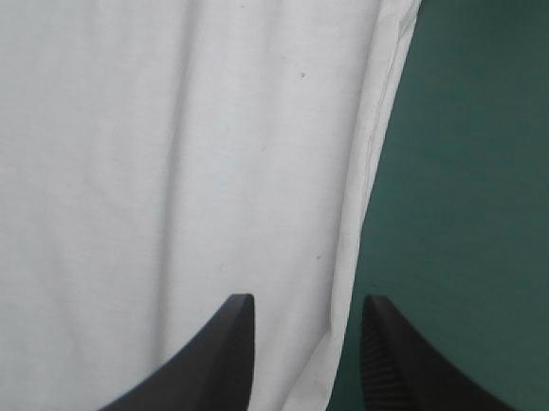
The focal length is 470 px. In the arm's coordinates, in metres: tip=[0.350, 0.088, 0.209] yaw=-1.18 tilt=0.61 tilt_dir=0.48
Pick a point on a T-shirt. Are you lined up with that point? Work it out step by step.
T-shirt: pixel (171, 170)
Going straight down, the gripper lands at: (316, 326)
Error right in the image: about -0.087 m
Error up in the image: about 0.087 m
Image right, in the arm's axes = (cos(yaw), sin(yaw)) = (cos(-1.18), sin(-1.18)) = (0.381, -0.925)
Image up, in the arm's axes = (-sin(yaw), cos(yaw)) = (0.925, 0.381)
Move = error right * image right + error up * image up = -0.087 * (0.381, -0.925) + 0.087 * (0.925, 0.381) = (0.047, 0.114) m
Goal = tip + move = (0.350, 0.088) + (0.047, 0.114) = (0.397, 0.202) m
Distance to move = sqrt(0.047^2 + 0.114^2) = 0.123 m
Lined up (within 0.02 m)? 0.123 >= 0.02, so no
